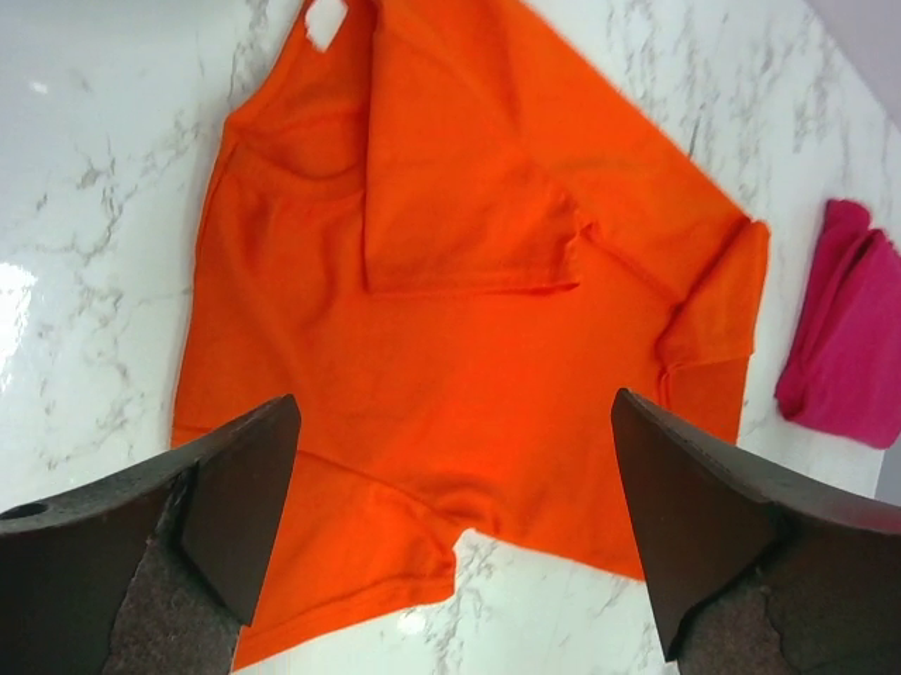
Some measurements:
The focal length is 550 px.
> How is the small white label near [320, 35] positioned relative to the gripper's fingertips? Answer with x, y, z in centimetres, where the camera axes are x right, y down, z forward.
[-7.0, -17.7, 13.5]
